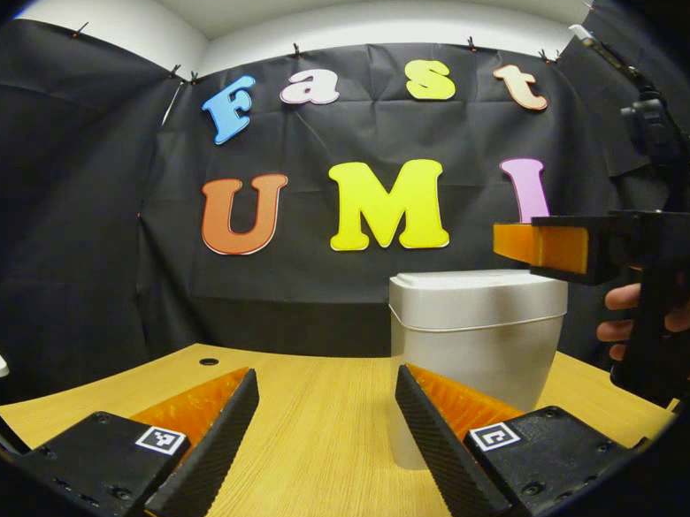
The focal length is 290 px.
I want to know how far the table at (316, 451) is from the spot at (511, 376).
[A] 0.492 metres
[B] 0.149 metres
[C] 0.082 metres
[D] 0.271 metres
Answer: [D]
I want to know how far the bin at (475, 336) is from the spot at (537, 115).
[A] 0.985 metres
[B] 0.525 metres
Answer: [A]
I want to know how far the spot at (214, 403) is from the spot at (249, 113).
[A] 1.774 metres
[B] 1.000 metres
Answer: [B]
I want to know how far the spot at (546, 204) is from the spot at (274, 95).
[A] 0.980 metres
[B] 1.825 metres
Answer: [A]
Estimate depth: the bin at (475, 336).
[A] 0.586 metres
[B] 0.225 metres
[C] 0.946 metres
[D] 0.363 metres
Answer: [B]
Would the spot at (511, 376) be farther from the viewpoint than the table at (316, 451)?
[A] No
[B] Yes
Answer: [A]
